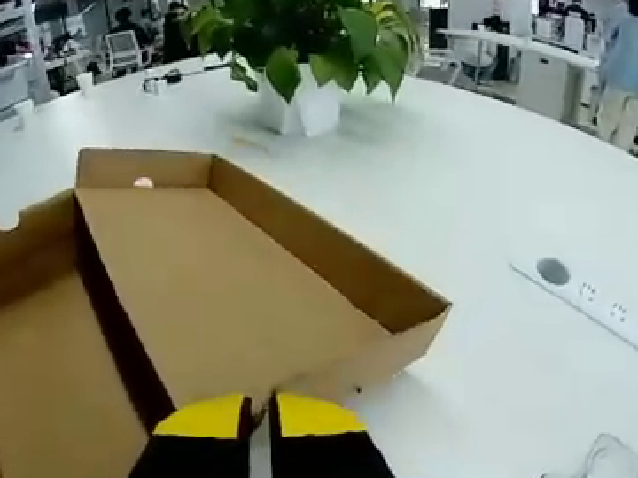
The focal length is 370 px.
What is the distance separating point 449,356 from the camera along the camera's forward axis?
25.8 cm

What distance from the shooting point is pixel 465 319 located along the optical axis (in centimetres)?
28.8

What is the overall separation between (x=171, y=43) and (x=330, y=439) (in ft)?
10.461

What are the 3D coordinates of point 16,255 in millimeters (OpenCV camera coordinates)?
(-286, 18, 271)

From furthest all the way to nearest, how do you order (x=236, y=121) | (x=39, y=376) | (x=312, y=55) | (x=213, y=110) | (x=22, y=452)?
(x=213, y=110) > (x=236, y=121) > (x=312, y=55) > (x=39, y=376) > (x=22, y=452)

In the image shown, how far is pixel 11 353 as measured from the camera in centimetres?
22.6

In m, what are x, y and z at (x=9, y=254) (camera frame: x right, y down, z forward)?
(-0.289, 0.016, 0.264)

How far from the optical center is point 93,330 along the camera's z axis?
258 millimetres

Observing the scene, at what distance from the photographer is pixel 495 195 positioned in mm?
443

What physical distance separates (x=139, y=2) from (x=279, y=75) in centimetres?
661.9

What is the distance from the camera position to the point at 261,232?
30.6 cm

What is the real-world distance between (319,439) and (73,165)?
0.680 meters

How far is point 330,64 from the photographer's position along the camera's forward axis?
47.9 centimetres

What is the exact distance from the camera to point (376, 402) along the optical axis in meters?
0.231

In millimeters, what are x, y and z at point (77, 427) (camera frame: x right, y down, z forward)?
(-155, 129, 186)

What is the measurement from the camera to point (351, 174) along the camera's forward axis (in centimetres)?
48.9

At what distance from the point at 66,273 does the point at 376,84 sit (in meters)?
0.524

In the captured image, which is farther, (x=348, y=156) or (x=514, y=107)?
(x=514, y=107)

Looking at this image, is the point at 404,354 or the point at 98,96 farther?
the point at 98,96

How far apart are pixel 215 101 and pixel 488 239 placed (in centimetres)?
69.8

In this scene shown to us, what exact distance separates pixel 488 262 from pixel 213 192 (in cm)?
28.6

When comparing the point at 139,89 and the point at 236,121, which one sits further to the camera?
the point at 139,89

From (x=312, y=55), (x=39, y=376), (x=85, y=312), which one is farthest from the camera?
(x=312, y=55)
